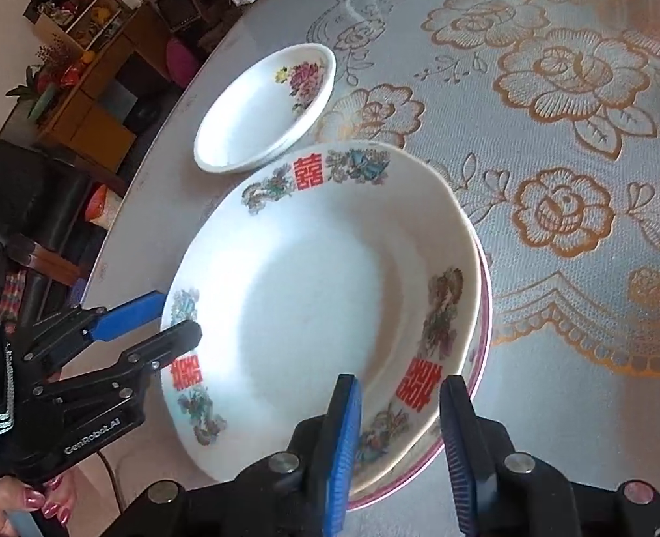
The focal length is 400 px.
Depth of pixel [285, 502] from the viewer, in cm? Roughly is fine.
7 centimeters
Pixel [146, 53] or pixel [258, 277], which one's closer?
pixel [258, 277]
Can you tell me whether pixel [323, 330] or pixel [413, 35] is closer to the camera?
pixel [323, 330]
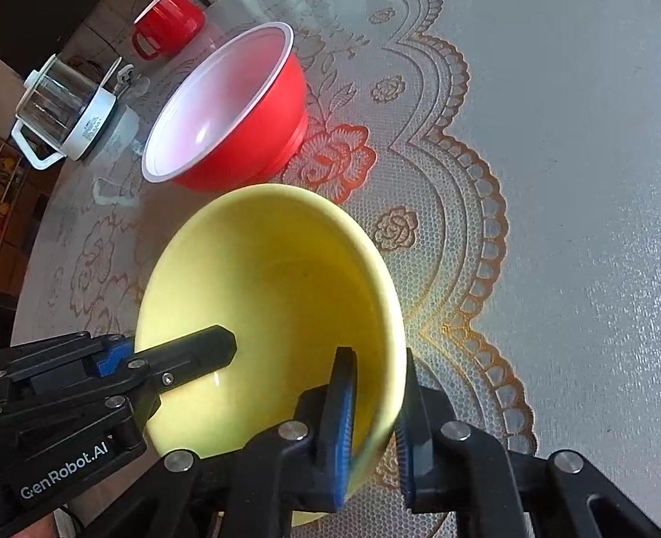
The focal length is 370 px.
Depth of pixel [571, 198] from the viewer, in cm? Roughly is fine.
12 centimeters
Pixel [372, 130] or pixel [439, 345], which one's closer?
pixel [439, 345]
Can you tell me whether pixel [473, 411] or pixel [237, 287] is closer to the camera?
pixel [473, 411]
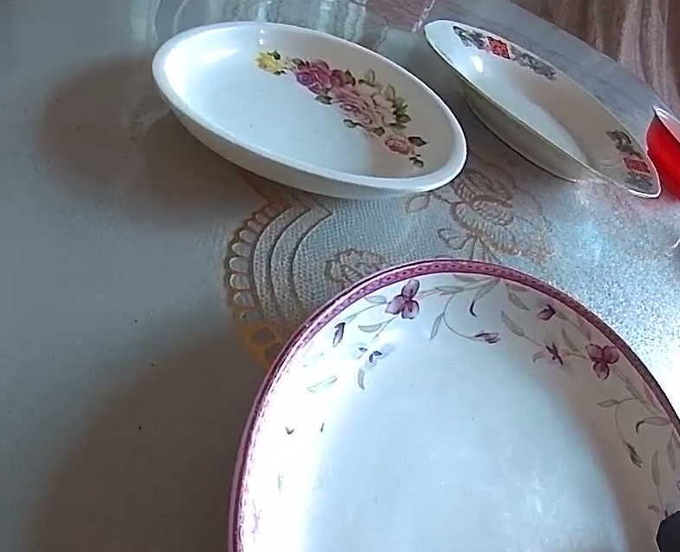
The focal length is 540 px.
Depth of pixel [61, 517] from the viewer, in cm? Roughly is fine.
12 centimeters
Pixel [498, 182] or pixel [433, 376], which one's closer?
pixel [433, 376]
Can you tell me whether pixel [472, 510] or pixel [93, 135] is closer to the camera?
pixel [472, 510]
